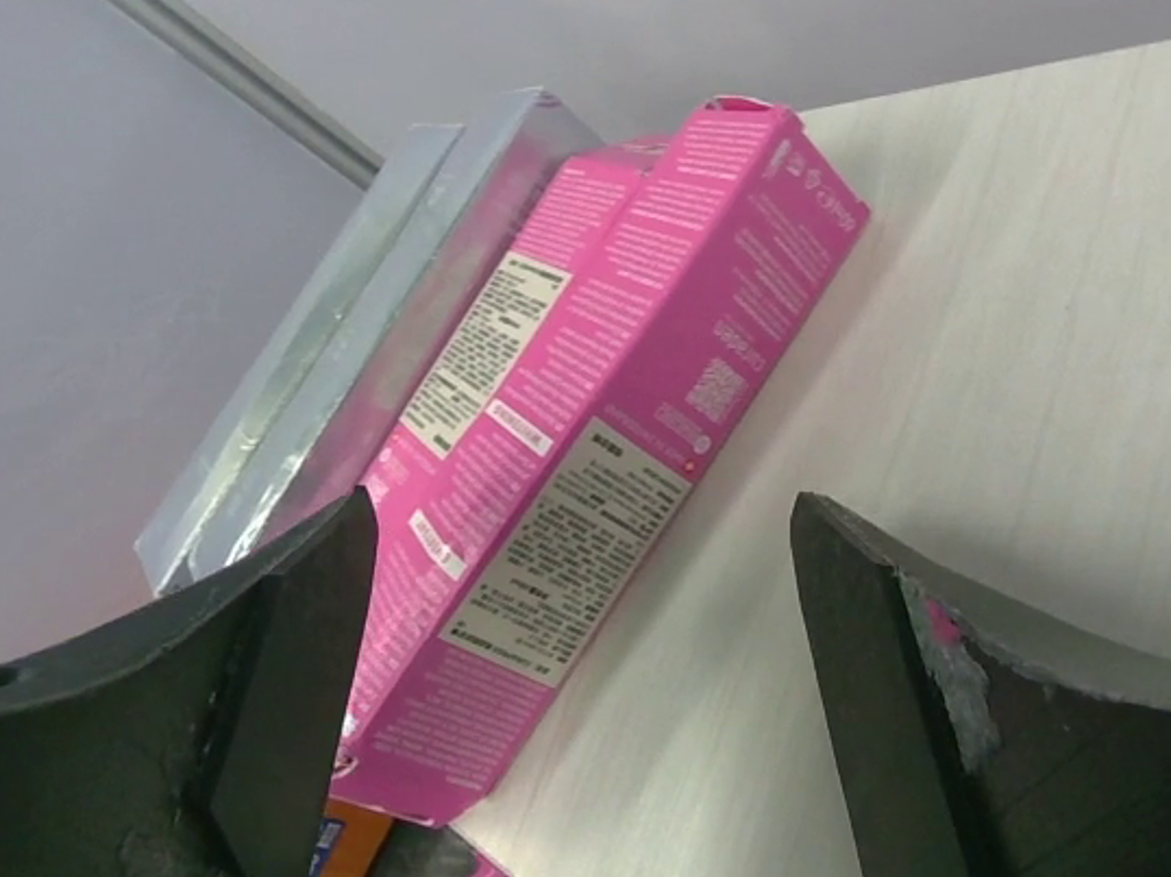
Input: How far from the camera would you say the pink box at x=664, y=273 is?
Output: 7.0 in
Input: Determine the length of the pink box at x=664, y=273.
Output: 6.4 in
